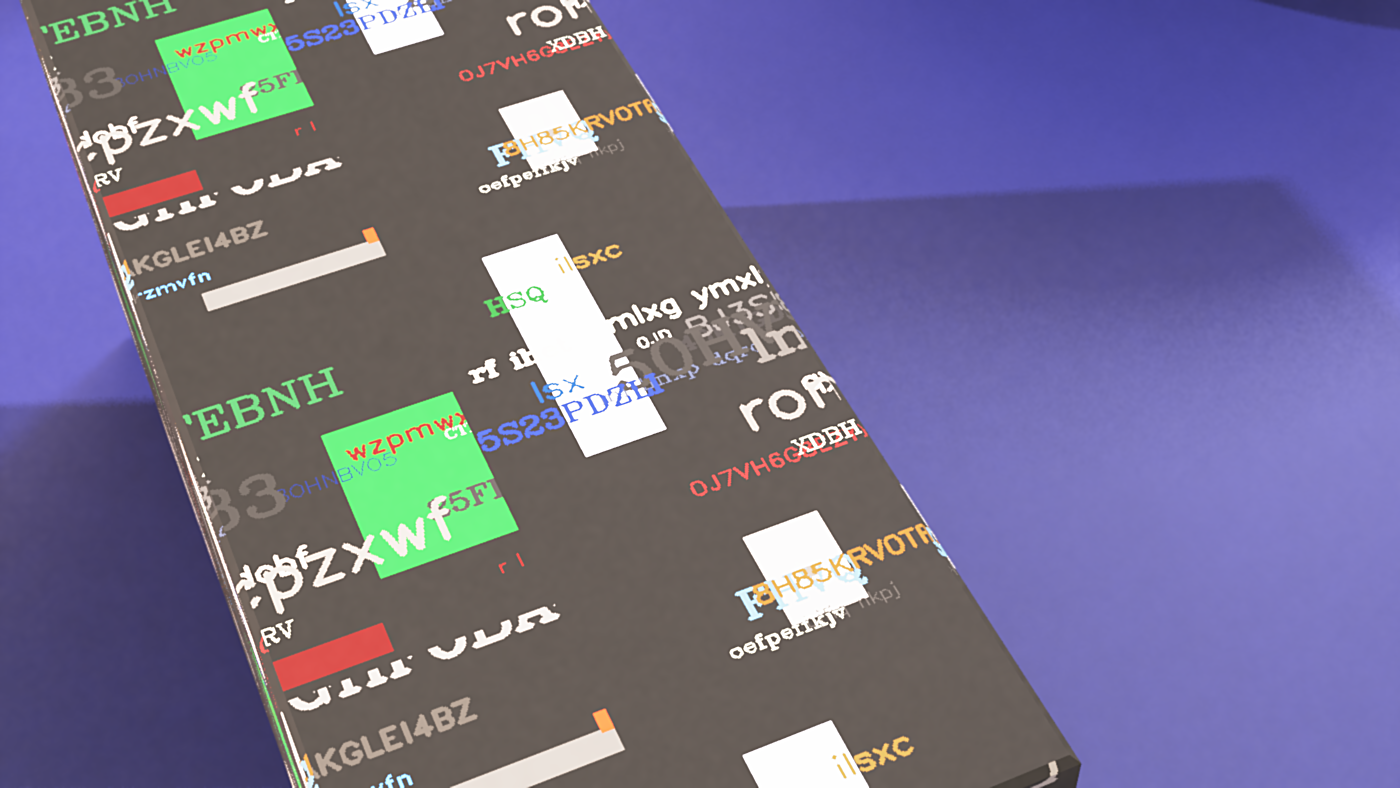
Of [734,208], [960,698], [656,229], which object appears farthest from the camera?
[734,208]

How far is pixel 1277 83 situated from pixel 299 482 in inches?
8.91

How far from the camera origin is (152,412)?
325mm

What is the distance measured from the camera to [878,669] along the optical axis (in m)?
0.186

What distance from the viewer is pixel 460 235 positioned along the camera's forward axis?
0.223 meters

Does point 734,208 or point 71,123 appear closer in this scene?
point 71,123

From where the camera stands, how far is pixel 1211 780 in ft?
0.914

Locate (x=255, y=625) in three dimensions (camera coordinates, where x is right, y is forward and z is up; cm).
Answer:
(-4.0, 19.1, -2.1)

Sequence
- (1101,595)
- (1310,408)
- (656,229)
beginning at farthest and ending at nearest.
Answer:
(1310,408) → (1101,595) → (656,229)

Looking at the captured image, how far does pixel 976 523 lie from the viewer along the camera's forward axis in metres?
0.307

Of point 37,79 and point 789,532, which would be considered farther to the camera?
point 37,79

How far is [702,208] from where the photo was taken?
0.225m

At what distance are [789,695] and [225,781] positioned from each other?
0.123 metres

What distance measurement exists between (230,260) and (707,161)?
0.149 m

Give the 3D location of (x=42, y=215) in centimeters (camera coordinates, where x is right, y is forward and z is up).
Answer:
(-11.0, 35.4, 3.0)

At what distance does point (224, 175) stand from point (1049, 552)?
0.134 metres

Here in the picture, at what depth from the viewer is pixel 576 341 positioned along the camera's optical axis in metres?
0.213

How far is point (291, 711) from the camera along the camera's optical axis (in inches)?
7.28

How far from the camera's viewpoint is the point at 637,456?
0.203 meters

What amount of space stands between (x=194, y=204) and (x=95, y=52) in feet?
0.098

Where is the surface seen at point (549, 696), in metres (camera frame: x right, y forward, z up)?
(-0.013, 0.185, -0.027)

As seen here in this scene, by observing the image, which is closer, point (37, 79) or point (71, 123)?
point (71, 123)

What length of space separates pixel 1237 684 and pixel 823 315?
88mm
